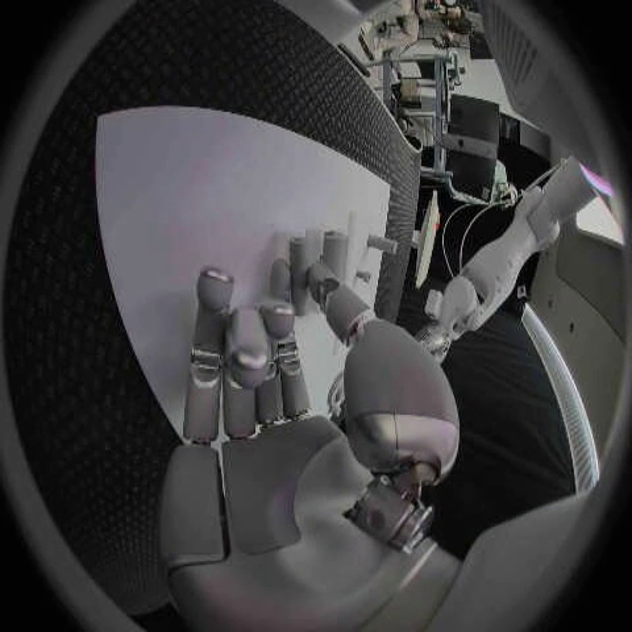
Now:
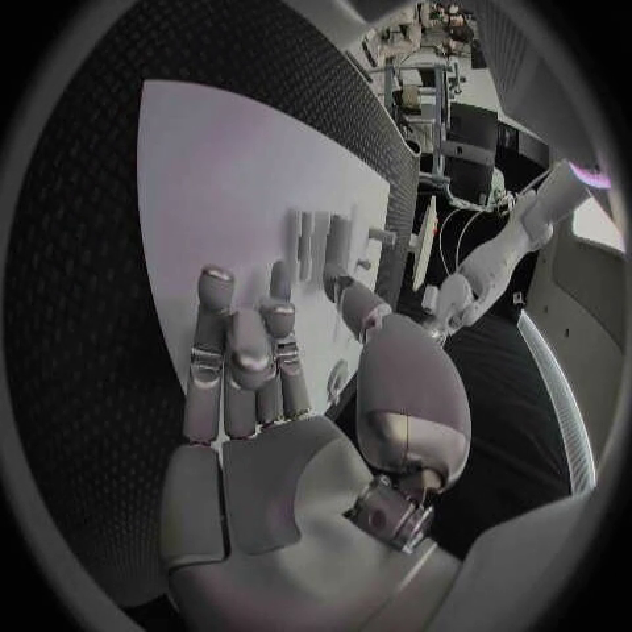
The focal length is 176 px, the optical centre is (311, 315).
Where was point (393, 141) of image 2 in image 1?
[393, 140]
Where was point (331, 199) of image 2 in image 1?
[327, 211]
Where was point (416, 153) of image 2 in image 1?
[417, 149]
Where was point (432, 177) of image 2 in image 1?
[434, 171]
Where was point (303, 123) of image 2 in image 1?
[298, 133]
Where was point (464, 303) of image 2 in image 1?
[469, 307]
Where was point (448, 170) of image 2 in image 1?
[449, 164]
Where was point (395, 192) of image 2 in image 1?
[396, 193]
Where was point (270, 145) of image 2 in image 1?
[257, 162]
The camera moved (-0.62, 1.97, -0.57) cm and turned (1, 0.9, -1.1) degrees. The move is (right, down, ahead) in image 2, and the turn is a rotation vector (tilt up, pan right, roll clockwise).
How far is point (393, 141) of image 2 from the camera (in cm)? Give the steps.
In image 1: (393, 140)
Lens distortion: too large to triangulate
Depth by eye ≈ 27.8 cm
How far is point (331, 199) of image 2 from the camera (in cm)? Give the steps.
In image 1: (327, 211)
Lens distortion: too large to triangulate
Depth by eye ≈ 17.9 cm
